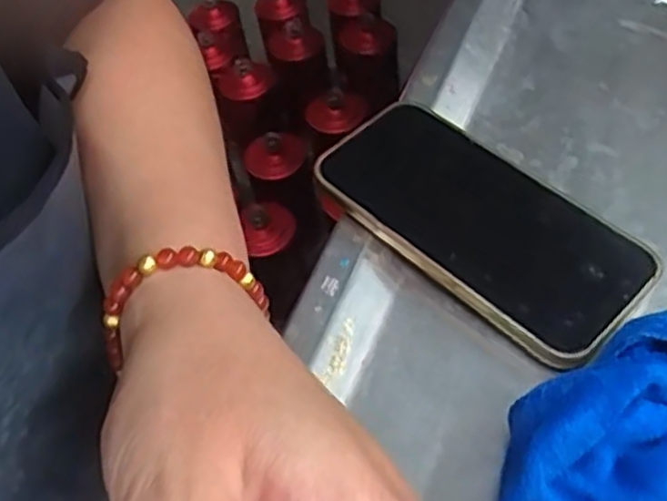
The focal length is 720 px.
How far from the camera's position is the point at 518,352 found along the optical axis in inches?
12.47

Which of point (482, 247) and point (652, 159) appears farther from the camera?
point (652, 159)

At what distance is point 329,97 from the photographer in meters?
0.992

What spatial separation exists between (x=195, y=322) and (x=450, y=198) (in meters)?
0.184

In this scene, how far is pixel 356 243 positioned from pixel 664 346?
146 millimetres

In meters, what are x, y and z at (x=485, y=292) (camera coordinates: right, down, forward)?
(0.066, 0.018, 0.314)

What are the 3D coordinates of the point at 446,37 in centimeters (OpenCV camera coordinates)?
(6.9, -13.0, 43.9)

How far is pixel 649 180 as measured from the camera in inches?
14.51

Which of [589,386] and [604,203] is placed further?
[604,203]

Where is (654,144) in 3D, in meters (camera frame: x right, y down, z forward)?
(0.169, -0.056, 0.384)

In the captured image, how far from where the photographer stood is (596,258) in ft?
1.071

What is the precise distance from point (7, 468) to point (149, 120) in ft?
0.439

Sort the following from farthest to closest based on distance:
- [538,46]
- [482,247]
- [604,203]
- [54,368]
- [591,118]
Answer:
[538,46], [591,118], [604,203], [482,247], [54,368]

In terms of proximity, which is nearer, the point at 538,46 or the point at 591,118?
the point at 591,118

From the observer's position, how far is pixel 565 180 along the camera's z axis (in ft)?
1.216

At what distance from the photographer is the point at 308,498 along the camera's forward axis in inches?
6.31

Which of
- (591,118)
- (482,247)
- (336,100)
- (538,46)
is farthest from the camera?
(336,100)

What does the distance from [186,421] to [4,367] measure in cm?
7.2

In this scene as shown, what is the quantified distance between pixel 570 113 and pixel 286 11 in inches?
33.75

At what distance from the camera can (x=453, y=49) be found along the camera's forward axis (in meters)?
0.425

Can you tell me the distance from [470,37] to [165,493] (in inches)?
14.09

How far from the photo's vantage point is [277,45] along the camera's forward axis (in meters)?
1.131

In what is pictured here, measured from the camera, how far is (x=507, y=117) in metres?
0.398
